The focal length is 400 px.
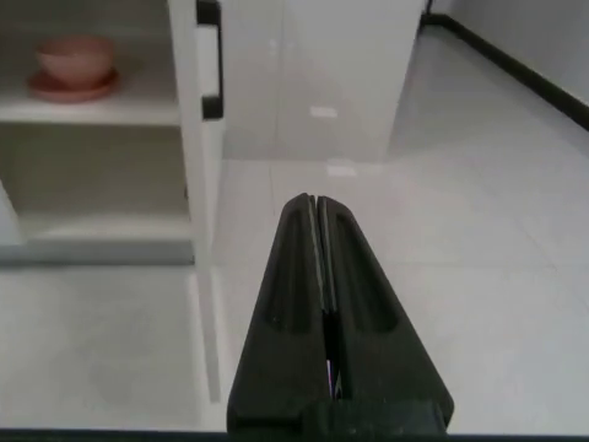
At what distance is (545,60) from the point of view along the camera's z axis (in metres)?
2.07

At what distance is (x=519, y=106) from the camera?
83.01 inches

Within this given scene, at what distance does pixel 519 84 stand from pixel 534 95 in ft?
0.53

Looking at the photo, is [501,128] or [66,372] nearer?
[66,372]

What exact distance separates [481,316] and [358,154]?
0.74 m

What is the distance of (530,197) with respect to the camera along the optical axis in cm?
144.7

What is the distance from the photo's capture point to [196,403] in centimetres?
75.0

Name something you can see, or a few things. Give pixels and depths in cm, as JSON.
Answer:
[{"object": "bowl", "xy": [76, 55], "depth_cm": 73.9}, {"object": "plate", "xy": [73, 87], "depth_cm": 75.9}]

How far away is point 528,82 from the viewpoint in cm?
223.9

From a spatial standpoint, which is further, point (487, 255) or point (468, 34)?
point (468, 34)

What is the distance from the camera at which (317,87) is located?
133.8 centimetres

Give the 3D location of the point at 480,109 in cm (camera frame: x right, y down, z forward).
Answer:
(93.4, -55.7, 202.4)

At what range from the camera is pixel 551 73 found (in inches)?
80.07

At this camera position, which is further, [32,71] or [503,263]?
[503,263]

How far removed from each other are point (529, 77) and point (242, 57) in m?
1.77

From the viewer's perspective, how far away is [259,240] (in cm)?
112.8

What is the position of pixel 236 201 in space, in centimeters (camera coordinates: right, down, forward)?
(-18.0, -5.8, 125.2)

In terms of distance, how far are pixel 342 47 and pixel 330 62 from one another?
5.7cm
